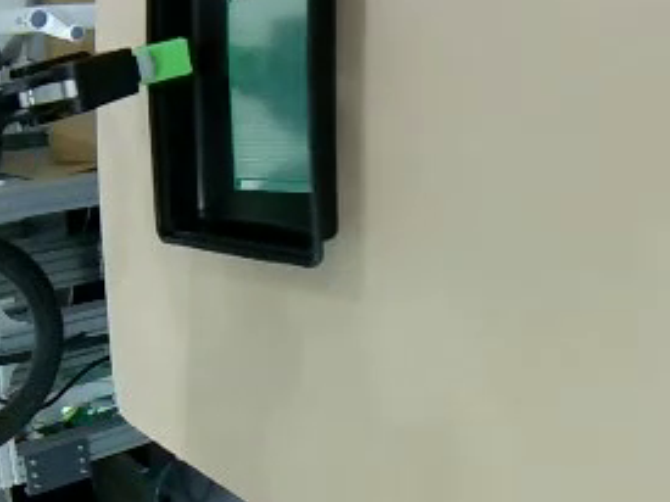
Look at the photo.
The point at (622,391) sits 0.35 m from the camera.
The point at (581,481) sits 0.38 m from the camera.
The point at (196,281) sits 0.60 m from the camera.
